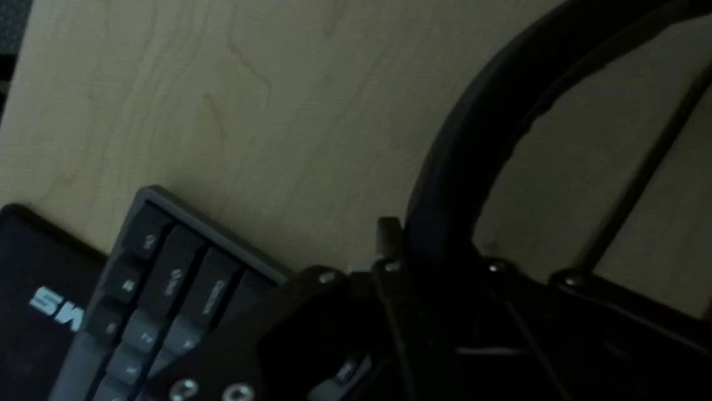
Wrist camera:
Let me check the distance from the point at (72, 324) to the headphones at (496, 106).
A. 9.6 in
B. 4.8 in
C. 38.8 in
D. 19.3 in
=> A
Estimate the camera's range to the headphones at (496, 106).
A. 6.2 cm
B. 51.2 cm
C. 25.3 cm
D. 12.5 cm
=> D
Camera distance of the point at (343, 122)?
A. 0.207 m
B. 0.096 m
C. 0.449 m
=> A
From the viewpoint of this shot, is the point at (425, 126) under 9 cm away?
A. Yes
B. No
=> B
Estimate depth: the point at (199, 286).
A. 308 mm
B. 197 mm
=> B
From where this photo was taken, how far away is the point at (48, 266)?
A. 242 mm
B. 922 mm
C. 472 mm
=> A
